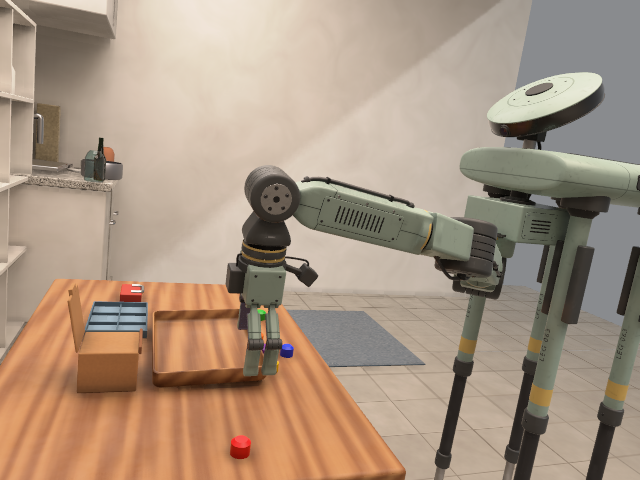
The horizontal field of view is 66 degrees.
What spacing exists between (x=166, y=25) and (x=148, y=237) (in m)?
1.575

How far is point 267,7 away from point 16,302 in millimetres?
2693

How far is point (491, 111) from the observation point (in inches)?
46.03

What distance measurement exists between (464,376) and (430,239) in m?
0.781

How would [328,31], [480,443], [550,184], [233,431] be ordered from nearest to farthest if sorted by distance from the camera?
[233,431]
[550,184]
[480,443]
[328,31]

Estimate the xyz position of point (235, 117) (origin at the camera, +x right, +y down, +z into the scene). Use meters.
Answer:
(-0.663, -0.960, 3.852)

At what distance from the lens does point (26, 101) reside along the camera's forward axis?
8.415ft

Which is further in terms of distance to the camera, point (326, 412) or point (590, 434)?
point (590, 434)

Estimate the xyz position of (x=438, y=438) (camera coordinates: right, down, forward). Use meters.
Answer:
(0.552, 0.924, 2.288)

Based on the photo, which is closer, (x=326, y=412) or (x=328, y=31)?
(x=326, y=412)

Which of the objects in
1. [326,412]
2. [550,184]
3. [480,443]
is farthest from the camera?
[480,443]

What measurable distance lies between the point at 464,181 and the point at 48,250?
3.498 meters

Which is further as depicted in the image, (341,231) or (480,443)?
(480,443)

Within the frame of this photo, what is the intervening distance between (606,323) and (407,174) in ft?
7.821

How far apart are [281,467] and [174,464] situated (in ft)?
0.468

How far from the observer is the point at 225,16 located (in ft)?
12.061

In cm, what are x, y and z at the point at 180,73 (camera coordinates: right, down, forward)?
(-103.9, -124.0, 366.0)

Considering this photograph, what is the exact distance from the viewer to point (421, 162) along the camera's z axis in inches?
175.42

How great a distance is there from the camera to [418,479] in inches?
77.56

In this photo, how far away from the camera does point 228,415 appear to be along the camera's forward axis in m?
0.783

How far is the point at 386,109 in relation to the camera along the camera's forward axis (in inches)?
166.95

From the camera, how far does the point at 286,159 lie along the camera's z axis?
13.296 feet

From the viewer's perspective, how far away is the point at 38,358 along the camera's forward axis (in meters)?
0.883
